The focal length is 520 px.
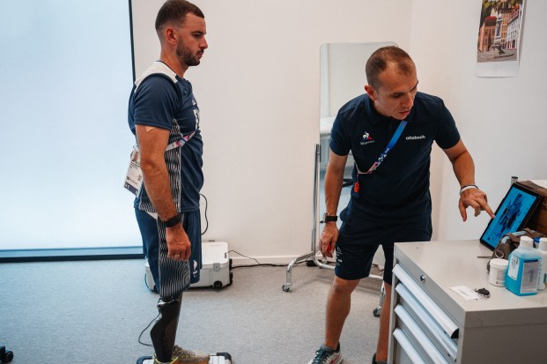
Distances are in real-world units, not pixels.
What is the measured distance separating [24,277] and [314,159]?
2037 mm

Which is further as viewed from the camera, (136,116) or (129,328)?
(129,328)

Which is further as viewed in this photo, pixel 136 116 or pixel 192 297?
pixel 192 297

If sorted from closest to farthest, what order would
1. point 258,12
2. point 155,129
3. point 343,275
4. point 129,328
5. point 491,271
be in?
point 491,271 → point 155,129 → point 343,275 → point 129,328 → point 258,12

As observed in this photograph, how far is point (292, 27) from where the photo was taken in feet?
10.8

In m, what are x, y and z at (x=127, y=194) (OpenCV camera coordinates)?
(-1.03, 0.09, 3.66)

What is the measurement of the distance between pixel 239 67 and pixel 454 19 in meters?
1.30

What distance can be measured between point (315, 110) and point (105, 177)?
1.54 metres

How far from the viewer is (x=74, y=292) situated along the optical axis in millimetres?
3165

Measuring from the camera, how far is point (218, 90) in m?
3.33

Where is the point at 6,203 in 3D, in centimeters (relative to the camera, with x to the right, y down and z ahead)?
(-188, 15, 368)

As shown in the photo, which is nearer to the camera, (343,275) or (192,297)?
(343,275)

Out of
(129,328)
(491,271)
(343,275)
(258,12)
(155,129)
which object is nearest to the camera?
(491,271)

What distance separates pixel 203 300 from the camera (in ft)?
9.96

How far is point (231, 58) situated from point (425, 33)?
3.92 ft

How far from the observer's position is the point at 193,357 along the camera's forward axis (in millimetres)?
2260

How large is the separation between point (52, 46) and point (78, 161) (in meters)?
0.78

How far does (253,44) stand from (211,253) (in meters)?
1.34

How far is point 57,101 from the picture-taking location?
3.54 metres

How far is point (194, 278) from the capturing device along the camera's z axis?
2025mm

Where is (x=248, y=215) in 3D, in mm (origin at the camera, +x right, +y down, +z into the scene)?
(-167, 228, 3528)

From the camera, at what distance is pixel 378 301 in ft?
9.74

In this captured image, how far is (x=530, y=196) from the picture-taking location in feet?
5.26
